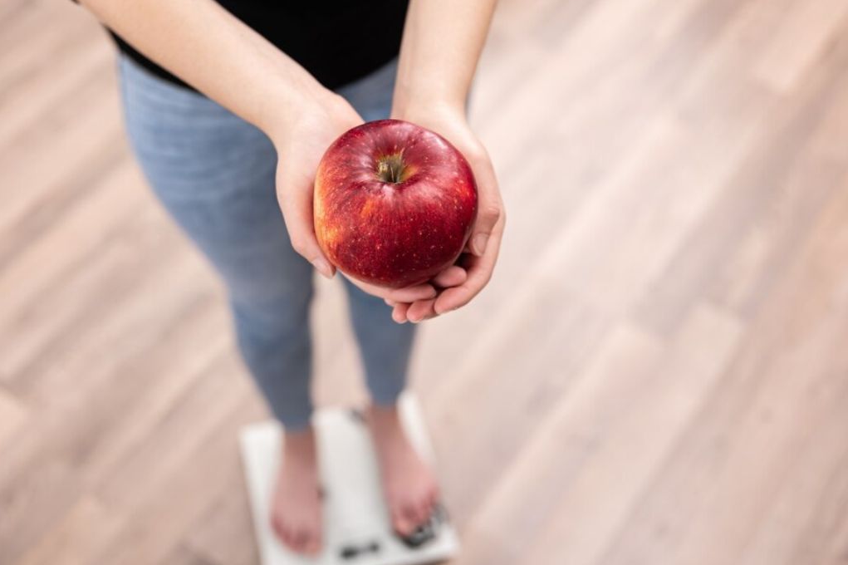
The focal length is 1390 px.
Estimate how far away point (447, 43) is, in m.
1.265
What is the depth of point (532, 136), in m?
2.479
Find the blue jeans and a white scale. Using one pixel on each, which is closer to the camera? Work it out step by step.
Blue jeans: pixel (256, 235), depth ≈ 148.0 cm
White scale: pixel (340, 506), depth ≈ 202.0 cm
Depths: 148.0 < 202.0
Closer: blue jeans
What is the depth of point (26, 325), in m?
2.232
